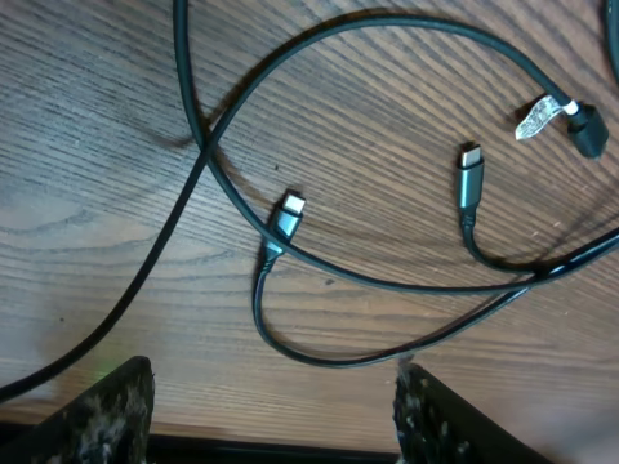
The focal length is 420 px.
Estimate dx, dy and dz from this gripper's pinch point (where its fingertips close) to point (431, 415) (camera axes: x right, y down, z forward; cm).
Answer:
(2.9, -0.2, -2.0)

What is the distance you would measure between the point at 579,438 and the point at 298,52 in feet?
1.854

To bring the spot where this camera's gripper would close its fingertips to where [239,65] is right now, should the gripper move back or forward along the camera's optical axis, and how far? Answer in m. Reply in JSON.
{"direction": "forward", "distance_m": 0.038}

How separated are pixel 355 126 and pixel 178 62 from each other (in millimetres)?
66

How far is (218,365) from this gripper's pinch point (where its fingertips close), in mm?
176

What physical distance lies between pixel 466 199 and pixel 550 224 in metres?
0.062

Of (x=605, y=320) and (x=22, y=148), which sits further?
(x=605, y=320)

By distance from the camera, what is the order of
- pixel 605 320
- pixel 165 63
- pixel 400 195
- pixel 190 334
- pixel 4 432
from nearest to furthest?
pixel 165 63, pixel 400 195, pixel 190 334, pixel 4 432, pixel 605 320

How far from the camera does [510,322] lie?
28.2cm

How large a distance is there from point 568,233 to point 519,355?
0.132 metres

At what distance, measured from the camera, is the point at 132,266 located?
18.5cm

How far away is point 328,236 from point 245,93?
0.080 m

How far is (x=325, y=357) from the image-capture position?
0.272m

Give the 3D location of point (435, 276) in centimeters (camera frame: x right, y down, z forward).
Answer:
(6.7, 2.4, 23.0)

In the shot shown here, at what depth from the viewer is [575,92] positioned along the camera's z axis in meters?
0.164

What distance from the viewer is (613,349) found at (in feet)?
1.109

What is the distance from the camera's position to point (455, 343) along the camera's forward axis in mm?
290

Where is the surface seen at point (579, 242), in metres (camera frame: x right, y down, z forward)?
(0.143, 0.006, 0.232)

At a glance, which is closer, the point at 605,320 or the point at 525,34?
the point at 525,34

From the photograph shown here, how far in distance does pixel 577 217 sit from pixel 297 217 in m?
0.144

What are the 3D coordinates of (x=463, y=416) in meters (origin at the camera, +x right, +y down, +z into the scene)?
(0.025, 0.030, 0.069)

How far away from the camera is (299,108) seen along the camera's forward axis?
0.148 m

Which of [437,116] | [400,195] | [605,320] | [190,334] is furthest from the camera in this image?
[605,320]

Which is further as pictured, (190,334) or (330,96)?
(190,334)

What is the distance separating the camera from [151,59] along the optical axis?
0.127 metres

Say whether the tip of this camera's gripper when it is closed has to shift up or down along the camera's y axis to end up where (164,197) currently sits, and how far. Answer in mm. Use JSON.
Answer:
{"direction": "up", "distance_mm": 48}

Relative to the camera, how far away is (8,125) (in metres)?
0.131
